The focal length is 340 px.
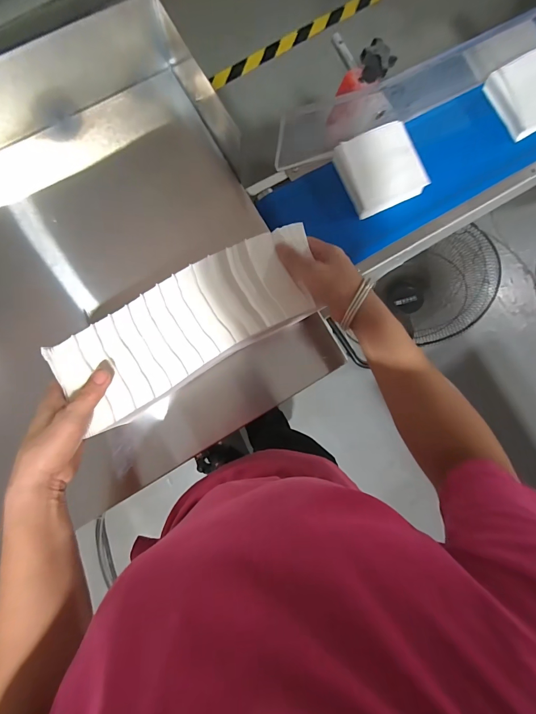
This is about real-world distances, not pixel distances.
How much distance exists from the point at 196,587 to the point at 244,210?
46.1 cm

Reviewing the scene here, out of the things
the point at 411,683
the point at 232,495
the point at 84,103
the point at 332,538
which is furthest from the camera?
the point at 84,103

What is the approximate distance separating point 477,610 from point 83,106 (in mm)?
675

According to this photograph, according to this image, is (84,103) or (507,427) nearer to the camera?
(84,103)

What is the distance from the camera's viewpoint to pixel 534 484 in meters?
1.349

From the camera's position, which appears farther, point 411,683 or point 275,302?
point 275,302

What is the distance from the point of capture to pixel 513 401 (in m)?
1.400

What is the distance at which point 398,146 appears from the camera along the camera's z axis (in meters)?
0.483

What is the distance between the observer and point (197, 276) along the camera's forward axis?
371 millimetres

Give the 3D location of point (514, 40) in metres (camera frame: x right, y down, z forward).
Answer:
(0.363, -0.467, 0.496)

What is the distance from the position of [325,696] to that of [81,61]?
0.654 meters

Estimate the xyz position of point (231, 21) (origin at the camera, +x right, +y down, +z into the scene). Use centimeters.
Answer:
(-14.5, -132.7, 132.8)

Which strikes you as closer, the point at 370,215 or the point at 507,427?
the point at 370,215

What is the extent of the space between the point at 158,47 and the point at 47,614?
681 millimetres

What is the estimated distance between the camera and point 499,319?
1403 millimetres

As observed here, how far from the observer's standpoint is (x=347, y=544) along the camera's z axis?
0.631 feet

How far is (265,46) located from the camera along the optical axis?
4.703 ft

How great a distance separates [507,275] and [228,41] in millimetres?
1490

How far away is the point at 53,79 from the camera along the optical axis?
430 mm

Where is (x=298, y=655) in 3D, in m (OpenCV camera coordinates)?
(0.015, 0.141, 0.158)

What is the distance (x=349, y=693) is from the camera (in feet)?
0.467

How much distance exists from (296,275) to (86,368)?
24.8cm

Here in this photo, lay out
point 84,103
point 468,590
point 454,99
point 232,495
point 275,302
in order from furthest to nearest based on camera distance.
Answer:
point 454,99, point 84,103, point 275,302, point 232,495, point 468,590
